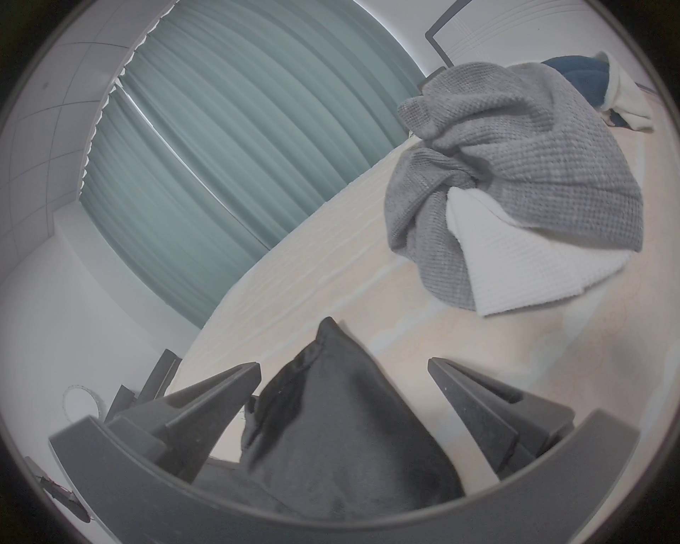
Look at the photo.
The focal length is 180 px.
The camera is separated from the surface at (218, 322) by 68.3 centimetres.
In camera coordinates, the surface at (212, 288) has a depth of 164.5 centimetres.
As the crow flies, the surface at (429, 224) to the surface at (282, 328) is 23.3 centimetres.
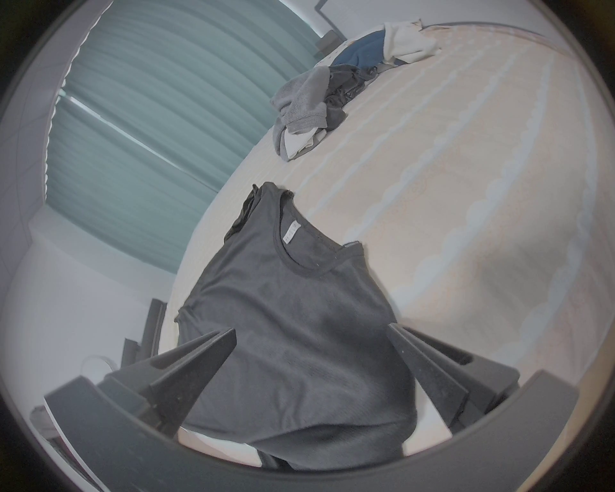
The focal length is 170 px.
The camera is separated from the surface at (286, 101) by 28.7 centimetres.
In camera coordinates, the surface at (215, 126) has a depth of 111.6 centimetres.
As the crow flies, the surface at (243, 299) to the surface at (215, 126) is 156.9 centimetres.
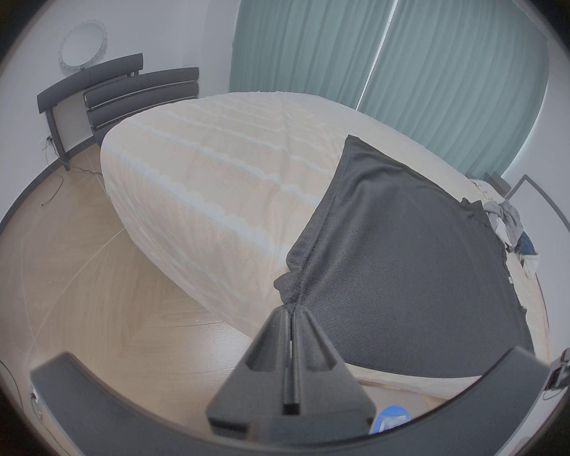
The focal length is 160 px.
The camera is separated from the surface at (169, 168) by 17.3 centimetres.
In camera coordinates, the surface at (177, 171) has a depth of 17.1 centimetres.
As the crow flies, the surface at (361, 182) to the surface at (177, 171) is 25.1 centimetres.
